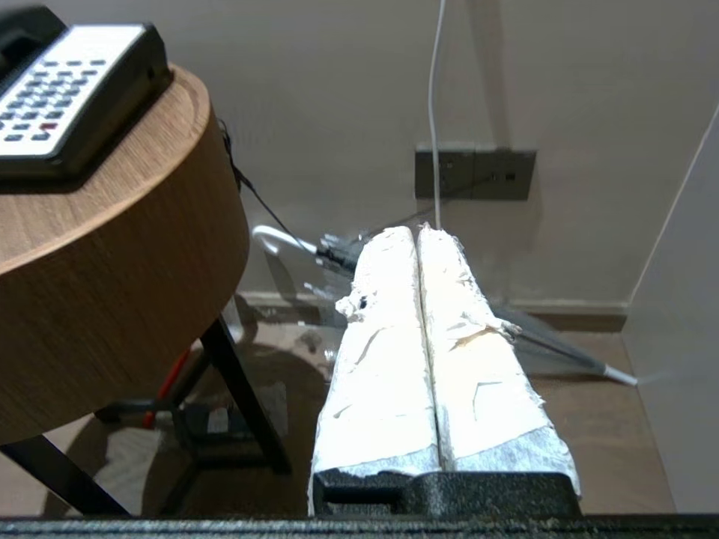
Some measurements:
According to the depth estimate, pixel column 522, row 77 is 24 inches from the camera.
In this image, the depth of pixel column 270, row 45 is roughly 25 inches.
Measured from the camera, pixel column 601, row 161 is 27 inches away.
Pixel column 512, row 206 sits 30 inches from the camera.
